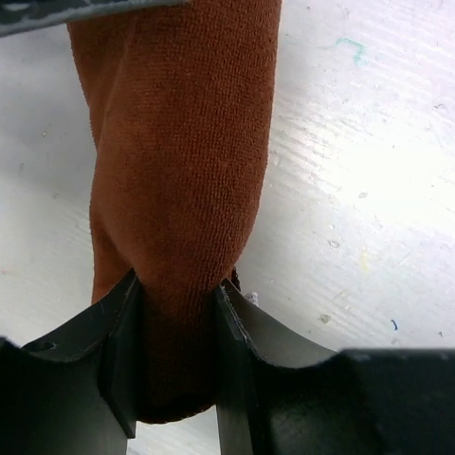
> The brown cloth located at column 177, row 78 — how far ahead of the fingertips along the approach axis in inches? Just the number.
1.0
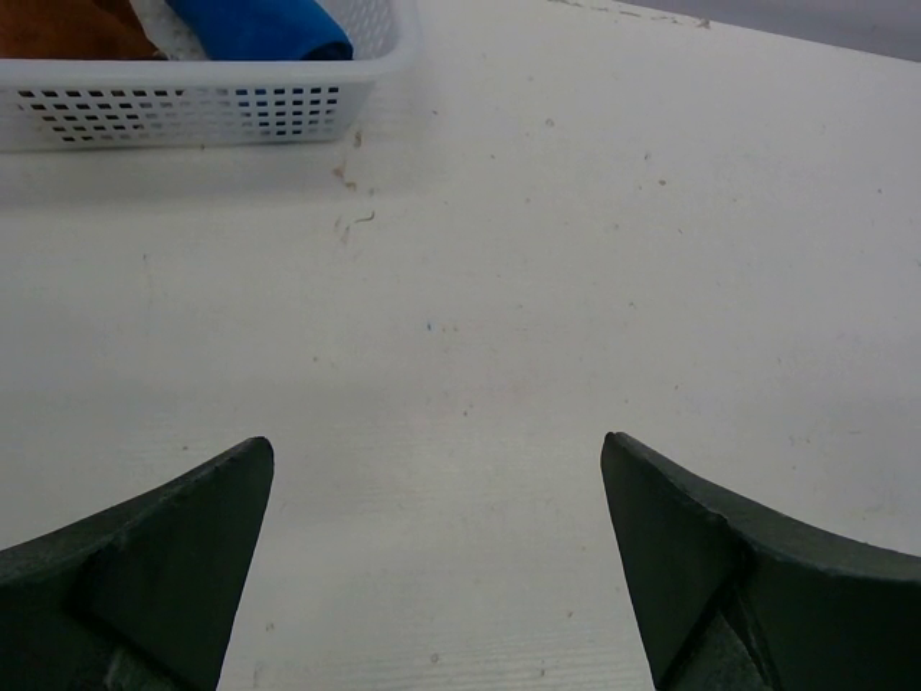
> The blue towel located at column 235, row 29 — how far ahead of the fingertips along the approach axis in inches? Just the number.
11.7
